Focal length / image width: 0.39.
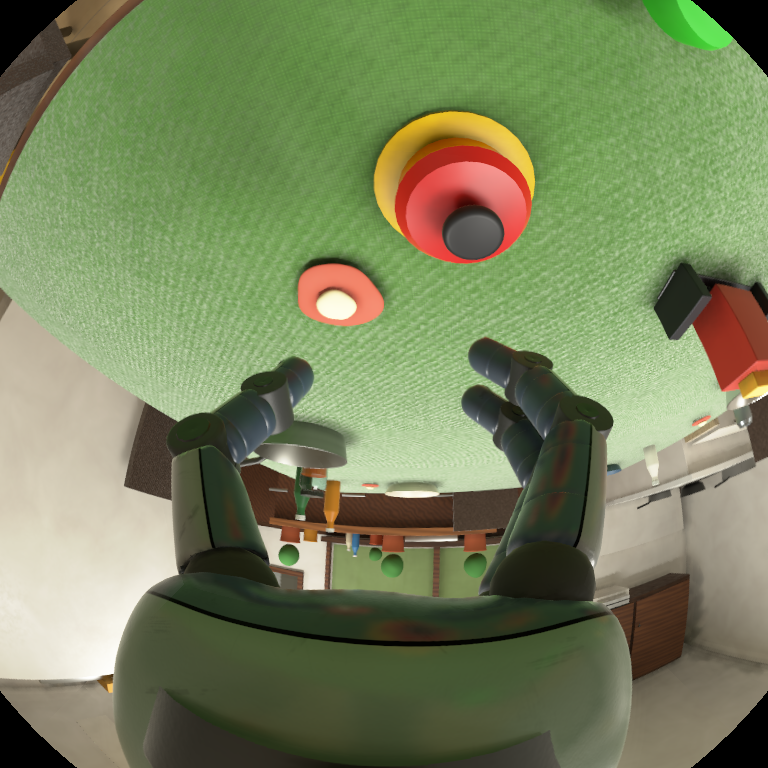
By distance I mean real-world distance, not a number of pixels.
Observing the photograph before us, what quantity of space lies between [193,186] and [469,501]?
2.093 meters

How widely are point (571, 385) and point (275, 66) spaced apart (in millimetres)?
560

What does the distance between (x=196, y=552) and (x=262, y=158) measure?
0.235m

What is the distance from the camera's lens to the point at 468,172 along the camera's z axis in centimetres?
12.9

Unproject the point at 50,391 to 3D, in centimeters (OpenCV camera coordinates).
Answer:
(-153.5, 3.5, 73.3)

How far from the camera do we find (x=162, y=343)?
36.9 centimetres

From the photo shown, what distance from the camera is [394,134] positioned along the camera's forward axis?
0.479 feet

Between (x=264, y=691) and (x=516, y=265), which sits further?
(x=516, y=265)

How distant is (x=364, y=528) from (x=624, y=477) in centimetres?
223.3

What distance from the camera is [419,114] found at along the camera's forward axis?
0.440ft

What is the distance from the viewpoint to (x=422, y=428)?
0.639 metres

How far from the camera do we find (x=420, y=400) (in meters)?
0.512

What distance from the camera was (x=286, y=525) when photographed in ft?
7.205

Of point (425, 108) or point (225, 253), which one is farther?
point (225, 253)

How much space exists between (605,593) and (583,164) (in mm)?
3376

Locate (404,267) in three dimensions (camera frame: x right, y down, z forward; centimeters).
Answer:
(1.9, -10.7, 25.9)

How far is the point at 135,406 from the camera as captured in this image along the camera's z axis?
1.281 meters

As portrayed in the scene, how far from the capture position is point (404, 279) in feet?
0.892

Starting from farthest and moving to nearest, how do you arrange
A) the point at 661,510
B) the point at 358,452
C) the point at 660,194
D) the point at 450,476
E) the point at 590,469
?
the point at 661,510, the point at 450,476, the point at 358,452, the point at 660,194, the point at 590,469

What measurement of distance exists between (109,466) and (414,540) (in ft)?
7.419

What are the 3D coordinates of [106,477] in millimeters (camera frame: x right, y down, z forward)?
(-1456, 491, 1013)

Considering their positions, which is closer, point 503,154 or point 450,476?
point 503,154

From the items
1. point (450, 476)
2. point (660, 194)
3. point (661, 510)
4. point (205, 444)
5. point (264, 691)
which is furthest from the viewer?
point (661, 510)
